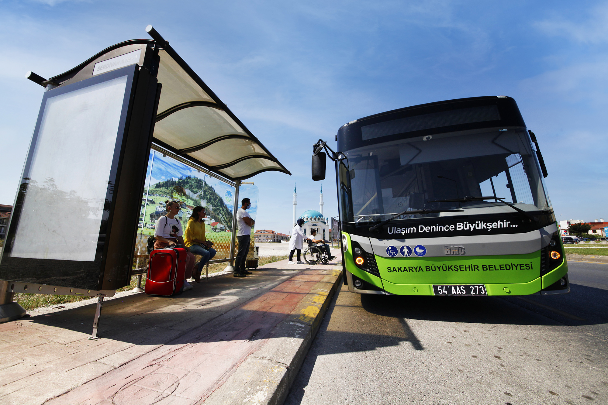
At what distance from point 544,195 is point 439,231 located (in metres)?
1.43

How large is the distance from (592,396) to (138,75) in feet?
13.8

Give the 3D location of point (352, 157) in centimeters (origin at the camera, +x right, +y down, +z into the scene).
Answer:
(73, -68, 417)

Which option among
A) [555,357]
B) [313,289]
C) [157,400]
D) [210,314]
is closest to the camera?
[157,400]

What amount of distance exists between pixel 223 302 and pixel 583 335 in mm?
4076

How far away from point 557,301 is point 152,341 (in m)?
5.72

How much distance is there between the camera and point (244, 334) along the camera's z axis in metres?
2.44

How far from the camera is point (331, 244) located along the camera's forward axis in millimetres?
47062

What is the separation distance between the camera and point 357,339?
9.08ft

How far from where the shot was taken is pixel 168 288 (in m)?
3.79

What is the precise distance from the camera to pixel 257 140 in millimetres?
5637

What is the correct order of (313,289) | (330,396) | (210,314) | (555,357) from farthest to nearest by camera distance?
(313,289)
(210,314)
(555,357)
(330,396)

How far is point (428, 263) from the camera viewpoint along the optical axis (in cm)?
326

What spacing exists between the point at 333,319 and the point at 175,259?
2290 mm

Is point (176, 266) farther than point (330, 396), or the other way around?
point (176, 266)

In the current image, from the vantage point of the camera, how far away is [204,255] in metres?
5.32

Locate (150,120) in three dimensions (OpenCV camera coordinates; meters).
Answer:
(-1.44, -0.77, 2.57)

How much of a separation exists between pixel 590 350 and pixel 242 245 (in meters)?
5.66

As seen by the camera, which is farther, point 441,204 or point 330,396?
point 441,204

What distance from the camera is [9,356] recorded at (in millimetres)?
1840

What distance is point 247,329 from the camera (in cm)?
257

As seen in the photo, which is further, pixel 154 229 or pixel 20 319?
pixel 154 229

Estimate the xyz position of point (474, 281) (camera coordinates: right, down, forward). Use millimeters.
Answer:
(1949, 902, 3129)
